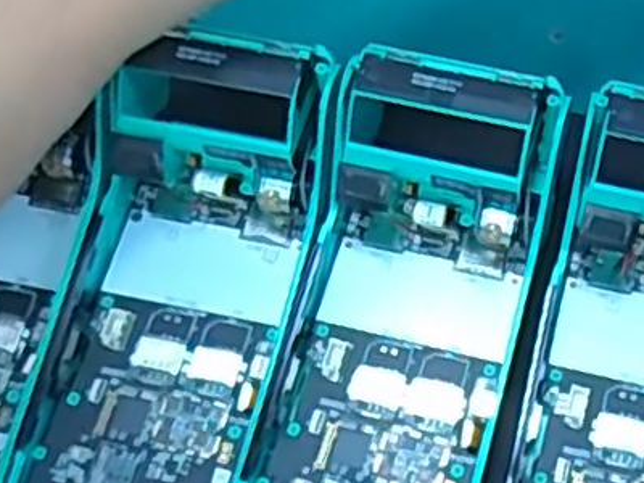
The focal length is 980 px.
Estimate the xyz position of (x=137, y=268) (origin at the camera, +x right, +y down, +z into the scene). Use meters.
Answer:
(-0.065, 0.009, 0.367)

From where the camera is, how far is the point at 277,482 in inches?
12.86

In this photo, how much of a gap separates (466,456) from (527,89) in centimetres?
12.2

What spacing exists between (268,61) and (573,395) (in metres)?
0.151

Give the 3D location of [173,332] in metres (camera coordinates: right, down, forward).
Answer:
(-0.051, 0.032, 0.355)

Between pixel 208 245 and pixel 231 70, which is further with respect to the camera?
pixel 208 245

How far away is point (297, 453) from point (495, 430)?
66 mm

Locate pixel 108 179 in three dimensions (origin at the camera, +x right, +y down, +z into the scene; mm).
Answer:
(-73, -22, 359)

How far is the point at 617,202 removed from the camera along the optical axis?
1.008ft

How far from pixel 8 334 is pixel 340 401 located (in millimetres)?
120

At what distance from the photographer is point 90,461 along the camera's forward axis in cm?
34.0

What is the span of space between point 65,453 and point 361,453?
97 mm

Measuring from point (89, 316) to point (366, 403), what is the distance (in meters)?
0.102

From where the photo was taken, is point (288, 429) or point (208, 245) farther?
point (208, 245)

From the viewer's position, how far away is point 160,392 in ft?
1.137

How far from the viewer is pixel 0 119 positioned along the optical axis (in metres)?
0.293

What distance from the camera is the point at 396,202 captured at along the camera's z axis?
35.6 centimetres

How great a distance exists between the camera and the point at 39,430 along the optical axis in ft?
1.129

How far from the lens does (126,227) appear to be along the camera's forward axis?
0.373 meters

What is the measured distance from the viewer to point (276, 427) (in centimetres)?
33.4

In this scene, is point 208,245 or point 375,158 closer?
point 375,158
